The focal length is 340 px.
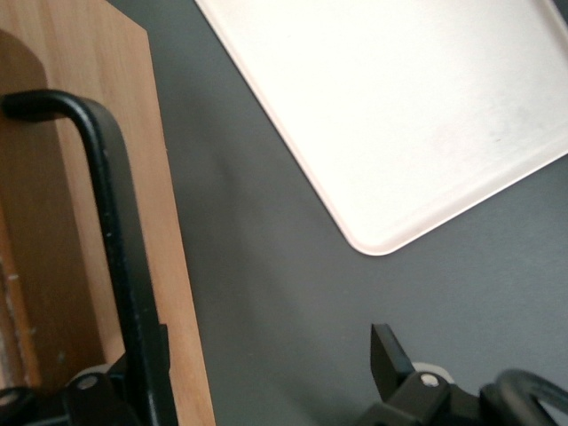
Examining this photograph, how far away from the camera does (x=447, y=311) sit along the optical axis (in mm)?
374

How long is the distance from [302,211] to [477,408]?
0.972 ft

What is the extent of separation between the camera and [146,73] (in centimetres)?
22.6

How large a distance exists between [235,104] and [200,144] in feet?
0.197

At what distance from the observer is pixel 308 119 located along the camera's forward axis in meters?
0.363

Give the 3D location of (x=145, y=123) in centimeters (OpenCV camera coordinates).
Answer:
(-8.8, -5.6, 21.2)

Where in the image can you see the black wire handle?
(119, 257)

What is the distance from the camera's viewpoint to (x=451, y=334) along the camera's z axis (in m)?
0.377

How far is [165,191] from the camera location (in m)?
0.223

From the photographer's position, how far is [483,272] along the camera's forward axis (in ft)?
1.190

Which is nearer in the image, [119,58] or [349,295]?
[119,58]

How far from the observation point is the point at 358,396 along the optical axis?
403 mm

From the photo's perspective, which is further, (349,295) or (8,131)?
(349,295)

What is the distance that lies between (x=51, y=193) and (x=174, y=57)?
301 mm

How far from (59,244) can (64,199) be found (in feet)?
0.059

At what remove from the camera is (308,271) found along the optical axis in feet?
1.277

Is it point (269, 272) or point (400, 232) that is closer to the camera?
point (400, 232)

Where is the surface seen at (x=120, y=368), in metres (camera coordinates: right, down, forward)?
(-0.054, 0.050, 0.108)
